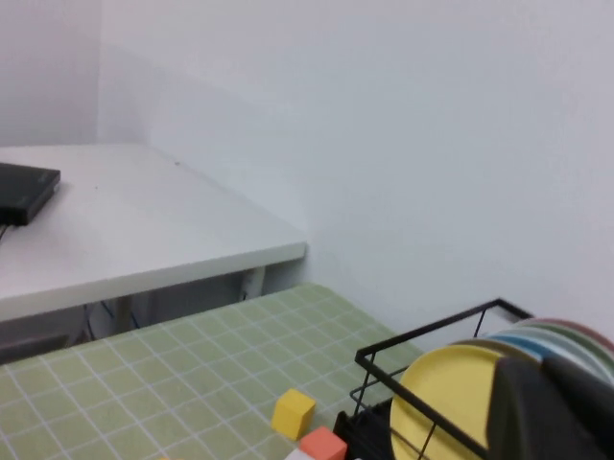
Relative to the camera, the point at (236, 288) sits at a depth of 106.5 cm.
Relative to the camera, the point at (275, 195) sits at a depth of 104.3 cm.
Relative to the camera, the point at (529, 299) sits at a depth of 72.3 cm.
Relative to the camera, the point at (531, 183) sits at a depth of 69.9 cm.
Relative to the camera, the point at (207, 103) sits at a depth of 115.9 cm.
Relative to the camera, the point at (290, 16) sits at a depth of 95.3 cm.
